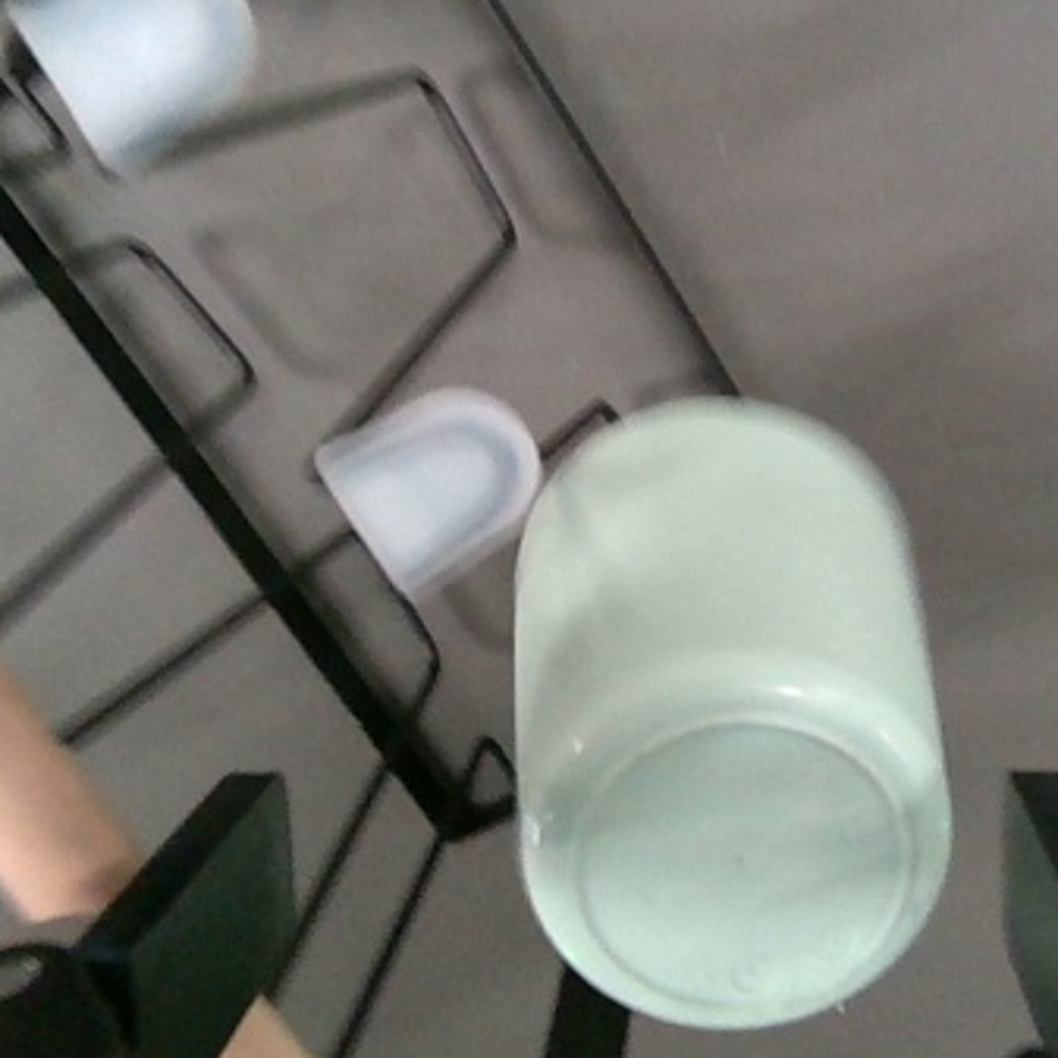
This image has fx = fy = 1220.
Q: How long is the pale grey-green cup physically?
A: Judging from the image, the pale grey-green cup is about 9.4cm long.
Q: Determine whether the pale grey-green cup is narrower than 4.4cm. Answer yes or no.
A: no
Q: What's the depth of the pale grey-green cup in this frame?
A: The depth at the pale grey-green cup is 14.6cm.
